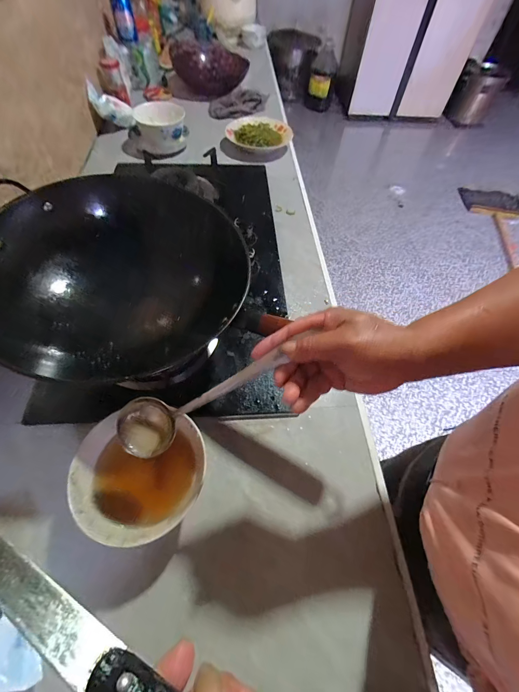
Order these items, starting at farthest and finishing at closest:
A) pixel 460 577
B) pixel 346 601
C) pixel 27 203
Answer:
1. pixel 27 203
2. pixel 346 601
3. pixel 460 577

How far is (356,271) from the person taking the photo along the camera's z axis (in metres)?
1.671

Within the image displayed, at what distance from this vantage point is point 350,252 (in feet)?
5.696

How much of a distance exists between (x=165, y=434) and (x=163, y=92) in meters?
1.326

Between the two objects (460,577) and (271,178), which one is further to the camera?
(271,178)

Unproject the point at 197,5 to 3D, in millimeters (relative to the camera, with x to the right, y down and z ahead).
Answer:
(-348, -1913, 1650)

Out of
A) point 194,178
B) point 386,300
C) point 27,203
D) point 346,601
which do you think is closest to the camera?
point 346,601

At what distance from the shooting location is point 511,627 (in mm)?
168

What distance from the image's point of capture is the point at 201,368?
49.0 cm

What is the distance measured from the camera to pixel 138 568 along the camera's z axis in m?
0.370

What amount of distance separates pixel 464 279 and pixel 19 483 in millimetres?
2111

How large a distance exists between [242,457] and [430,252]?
1.917m

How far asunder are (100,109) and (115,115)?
4.2 cm

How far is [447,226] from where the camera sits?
1.960 meters

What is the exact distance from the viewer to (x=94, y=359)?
428mm

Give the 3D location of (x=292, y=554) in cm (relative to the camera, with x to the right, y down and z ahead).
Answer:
(4.3, 26.5, 37.3)

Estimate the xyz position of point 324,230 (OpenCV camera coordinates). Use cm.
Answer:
(41.0, -72.7, 185.1)

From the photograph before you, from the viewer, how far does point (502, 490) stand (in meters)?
0.214

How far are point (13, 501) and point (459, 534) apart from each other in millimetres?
502

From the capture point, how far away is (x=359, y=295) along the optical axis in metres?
1.574

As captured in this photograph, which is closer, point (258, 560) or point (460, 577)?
point (460, 577)

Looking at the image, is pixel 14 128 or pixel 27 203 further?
pixel 14 128

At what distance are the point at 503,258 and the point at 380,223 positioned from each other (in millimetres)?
779
